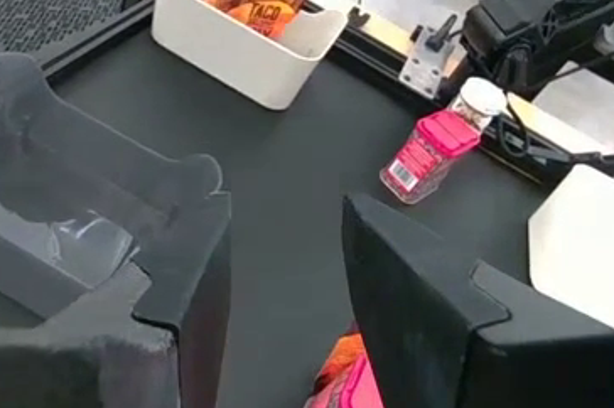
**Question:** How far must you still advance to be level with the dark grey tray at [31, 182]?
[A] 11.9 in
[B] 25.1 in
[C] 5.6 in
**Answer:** A

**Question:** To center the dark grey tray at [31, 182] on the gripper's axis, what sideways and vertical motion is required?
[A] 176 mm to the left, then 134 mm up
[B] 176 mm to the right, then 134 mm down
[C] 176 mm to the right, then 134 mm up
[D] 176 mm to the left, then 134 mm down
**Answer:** D

